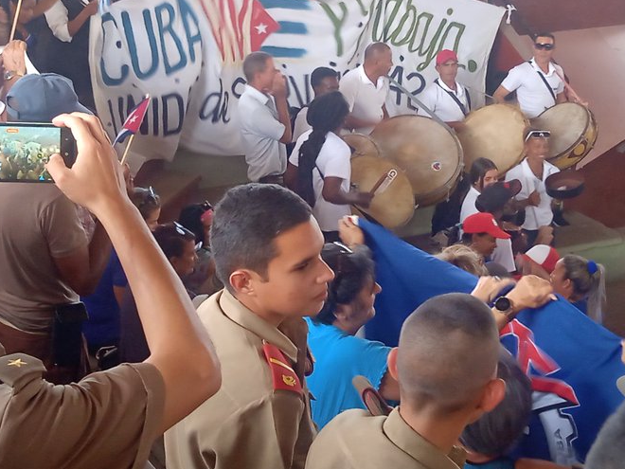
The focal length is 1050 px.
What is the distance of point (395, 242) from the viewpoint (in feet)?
15.2

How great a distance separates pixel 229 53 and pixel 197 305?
5.44 meters

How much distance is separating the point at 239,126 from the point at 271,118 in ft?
1.28

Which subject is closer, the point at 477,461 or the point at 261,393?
the point at 261,393

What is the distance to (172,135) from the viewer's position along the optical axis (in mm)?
7985

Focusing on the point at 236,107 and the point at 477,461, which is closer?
the point at 477,461

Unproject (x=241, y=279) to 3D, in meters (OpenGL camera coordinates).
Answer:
(-0.17, -0.11, -2.45)

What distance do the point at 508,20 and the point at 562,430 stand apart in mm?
7448

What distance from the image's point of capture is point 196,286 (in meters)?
4.85

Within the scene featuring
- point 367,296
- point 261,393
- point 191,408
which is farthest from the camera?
point 367,296

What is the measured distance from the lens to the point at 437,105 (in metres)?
9.12

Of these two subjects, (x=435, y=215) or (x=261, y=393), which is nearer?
(x=261, y=393)

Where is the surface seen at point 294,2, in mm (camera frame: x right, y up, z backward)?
(-141, 1885, -8466)

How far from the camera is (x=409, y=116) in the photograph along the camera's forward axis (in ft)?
28.1

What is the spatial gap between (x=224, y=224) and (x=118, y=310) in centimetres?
201

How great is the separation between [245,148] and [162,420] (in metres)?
6.66

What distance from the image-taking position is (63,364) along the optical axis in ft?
11.8

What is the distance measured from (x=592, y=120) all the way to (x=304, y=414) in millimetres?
7775

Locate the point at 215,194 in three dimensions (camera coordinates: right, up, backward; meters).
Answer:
(-0.76, 0.31, -8.21)

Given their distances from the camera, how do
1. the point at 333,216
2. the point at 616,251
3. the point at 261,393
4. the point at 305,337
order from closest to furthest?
the point at 261,393 < the point at 305,337 < the point at 333,216 < the point at 616,251

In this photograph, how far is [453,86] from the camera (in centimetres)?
923

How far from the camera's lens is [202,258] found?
16.2 feet

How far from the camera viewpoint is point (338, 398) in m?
3.05
